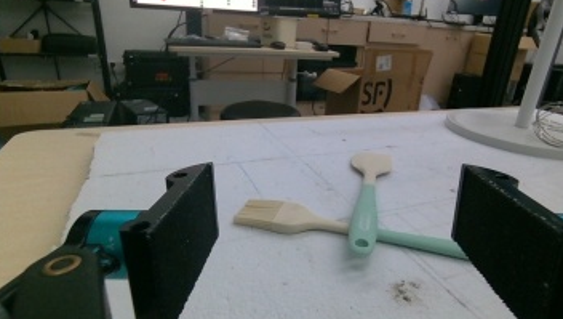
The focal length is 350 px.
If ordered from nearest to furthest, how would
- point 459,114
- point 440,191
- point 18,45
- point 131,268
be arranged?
point 131,268
point 440,191
point 459,114
point 18,45

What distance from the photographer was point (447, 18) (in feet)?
11.135

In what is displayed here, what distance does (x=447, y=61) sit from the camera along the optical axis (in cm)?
318.6

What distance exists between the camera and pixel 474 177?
0.306 ft

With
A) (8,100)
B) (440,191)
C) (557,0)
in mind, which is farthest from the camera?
(8,100)

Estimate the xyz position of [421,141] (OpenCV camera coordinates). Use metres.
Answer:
(0.181, -0.023, 0.438)

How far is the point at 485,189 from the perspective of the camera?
0.287 feet

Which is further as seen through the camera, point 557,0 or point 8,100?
point 8,100

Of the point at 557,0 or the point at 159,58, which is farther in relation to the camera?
the point at 159,58

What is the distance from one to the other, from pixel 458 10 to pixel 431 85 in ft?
2.790

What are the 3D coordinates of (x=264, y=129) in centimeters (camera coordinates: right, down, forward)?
(-2.1, -3.9, 45.8)

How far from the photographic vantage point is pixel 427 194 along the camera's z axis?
297mm

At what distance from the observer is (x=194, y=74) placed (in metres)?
1.962

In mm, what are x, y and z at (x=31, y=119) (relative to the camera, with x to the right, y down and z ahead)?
(-1464, -233, 2120)

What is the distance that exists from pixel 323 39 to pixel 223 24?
3.476 feet

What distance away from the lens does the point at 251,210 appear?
0.825ft

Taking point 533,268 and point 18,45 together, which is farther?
point 18,45

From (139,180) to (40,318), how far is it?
27.0cm

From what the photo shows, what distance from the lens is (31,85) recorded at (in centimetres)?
231.0

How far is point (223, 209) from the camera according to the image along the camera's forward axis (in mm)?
265

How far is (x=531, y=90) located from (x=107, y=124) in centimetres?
142.8

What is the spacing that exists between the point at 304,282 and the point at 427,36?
3.341 meters

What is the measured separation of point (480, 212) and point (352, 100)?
6.003ft
